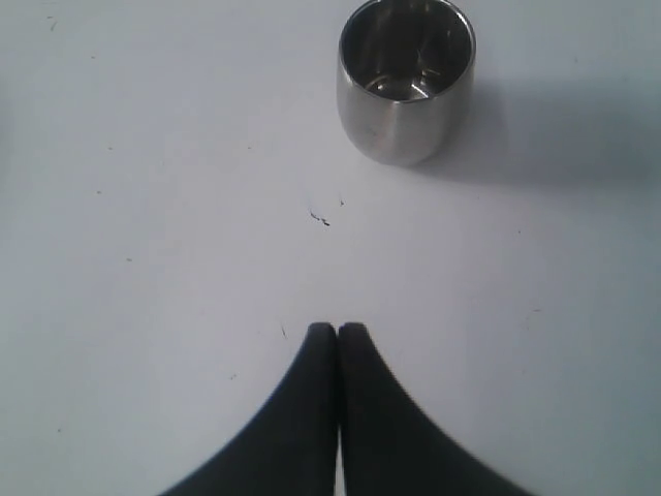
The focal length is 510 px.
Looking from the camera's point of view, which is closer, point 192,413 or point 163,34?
point 192,413

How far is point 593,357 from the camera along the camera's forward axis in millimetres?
264

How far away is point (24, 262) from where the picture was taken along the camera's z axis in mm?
315

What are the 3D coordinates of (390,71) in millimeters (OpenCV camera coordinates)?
(38, -94, 313)

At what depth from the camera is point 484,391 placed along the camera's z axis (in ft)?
0.86

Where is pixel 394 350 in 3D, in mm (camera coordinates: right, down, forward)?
(35, 68, 274)

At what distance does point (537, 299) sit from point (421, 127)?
0.370ft

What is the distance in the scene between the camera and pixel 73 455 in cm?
26.8

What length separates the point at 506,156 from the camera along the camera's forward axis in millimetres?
314

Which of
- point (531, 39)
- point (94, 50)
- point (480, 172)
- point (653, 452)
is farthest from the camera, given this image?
point (94, 50)

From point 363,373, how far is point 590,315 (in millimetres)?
226

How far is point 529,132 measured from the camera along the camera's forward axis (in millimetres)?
319

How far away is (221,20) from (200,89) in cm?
6.3

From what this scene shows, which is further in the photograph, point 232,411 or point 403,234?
point 403,234

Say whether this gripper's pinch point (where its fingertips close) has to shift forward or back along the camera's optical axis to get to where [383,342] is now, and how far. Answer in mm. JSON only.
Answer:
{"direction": "forward", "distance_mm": 157}

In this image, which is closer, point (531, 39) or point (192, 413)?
point (192, 413)

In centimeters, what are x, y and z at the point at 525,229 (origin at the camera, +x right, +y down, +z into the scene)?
(11.3, 0.3, 29.4)

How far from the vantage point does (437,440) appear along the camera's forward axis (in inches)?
2.82

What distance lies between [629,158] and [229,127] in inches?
9.82

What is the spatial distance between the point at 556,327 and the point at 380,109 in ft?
0.48

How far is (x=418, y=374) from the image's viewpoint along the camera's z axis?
268 mm

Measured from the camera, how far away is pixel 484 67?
341mm

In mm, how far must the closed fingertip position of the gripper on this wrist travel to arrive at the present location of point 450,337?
170

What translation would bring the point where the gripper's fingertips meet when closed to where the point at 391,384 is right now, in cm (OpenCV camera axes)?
(0.9, -0.4, -3.1)

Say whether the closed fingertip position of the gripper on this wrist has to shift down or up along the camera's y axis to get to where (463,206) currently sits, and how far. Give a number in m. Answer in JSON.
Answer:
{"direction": "up", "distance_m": 0.043}

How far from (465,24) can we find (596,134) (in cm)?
11.9

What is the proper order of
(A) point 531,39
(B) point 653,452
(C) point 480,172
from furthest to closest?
1. (A) point 531,39
2. (C) point 480,172
3. (B) point 653,452
